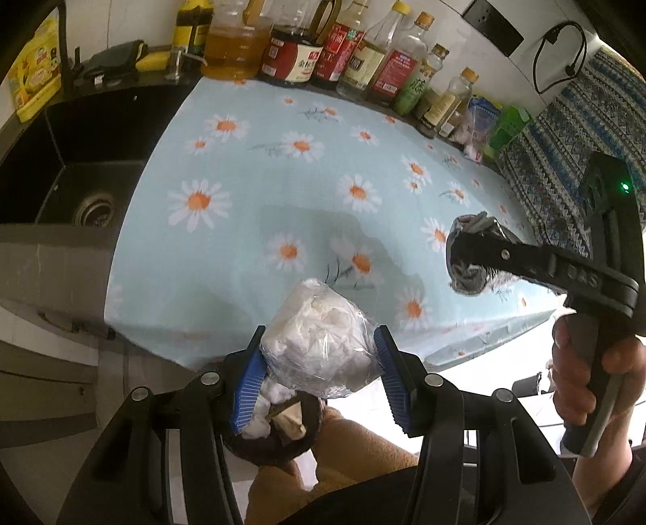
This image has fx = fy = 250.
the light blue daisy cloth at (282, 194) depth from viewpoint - 25.6 cm.
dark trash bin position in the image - (274, 435)
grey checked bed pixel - Can't see any grey checked bed.
